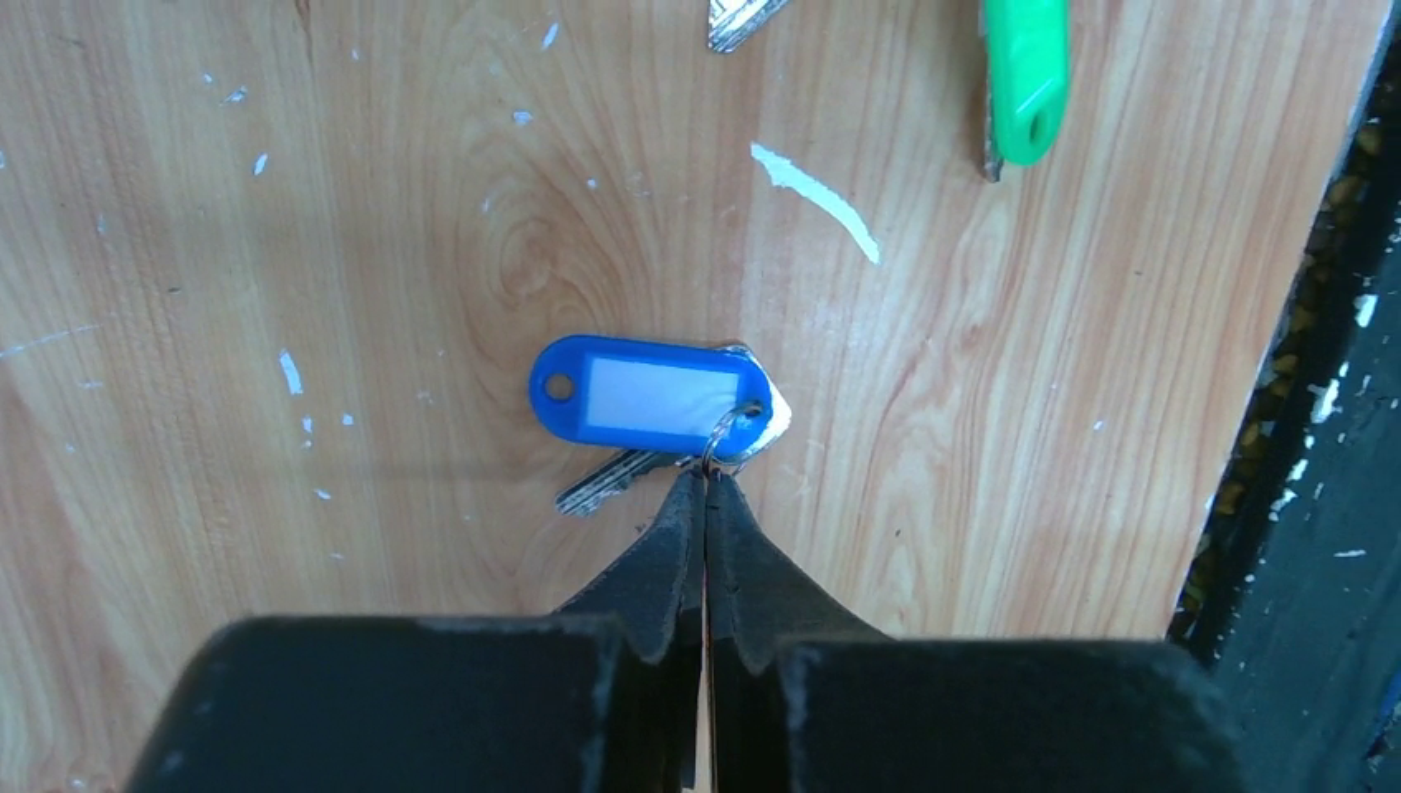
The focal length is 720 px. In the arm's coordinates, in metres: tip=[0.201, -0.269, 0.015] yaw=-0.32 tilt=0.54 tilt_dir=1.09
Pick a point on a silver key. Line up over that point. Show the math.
Silver key: at (630, 463)
Spot straight below the gripper: (703, 472)
Offset right in the image ≈ -0.016 m
Offset up in the image ≈ 0.003 m
Image right, in the arm's axes = (cos(yaw), sin(yaw)) = (cos(-0.32), sin(-0.32)) = (0.949, -0.315)
Image up, in the arm's axes = (-sin(yaw), cos(yaw)) = (0.315, 0.949)
Move = offset right * image right + offset up * image up = -0.016 * (0.949, -0.315) + 0.003 * (0.315, 0.949) = (-0.014, 0.008) m
New position = tip + move = (0.201, -0.269) + (-0.014, 0.008) = (0.187, -0.261) m
Distance to move = sqrt((-0.014)^2 + 0.008^2) = 0.016 m
Lined up to begin with (within 0.02 m)? 0.016 < 0.02, so yes
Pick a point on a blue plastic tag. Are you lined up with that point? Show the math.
Blue plastic tag: at (630, 395)
Spot straight below the gripper: (703, 472)
Offset right in the image ≈ -0.015 m
Offset up in the image ≈ 0.020 m
Image right, in the arm's axes = (cos(yaw), sin(yaw)) = (cos(-0.32), sin(-0.32)) = (0.949, -0.315)
Image up, in the arm's axes = (-sin(yaw), cos(yaw)) = (0.315, 0.949)
Move = offset right * image right + offset up * image up = -0.015 * (0.949, -0.315) + 0.020 * (0.315, 0.949) = (-0.008, 0.024) m
New position = tip + move = (0.201, -0.269) + (-0.008, 0.024) = (0.193, -0.245) m
Distance to move = sqrt((-0.008)^2 + 0.024^2) = 0.025 m
Lined up (within 0.02 m)? 0.025 >= 0.02, so no
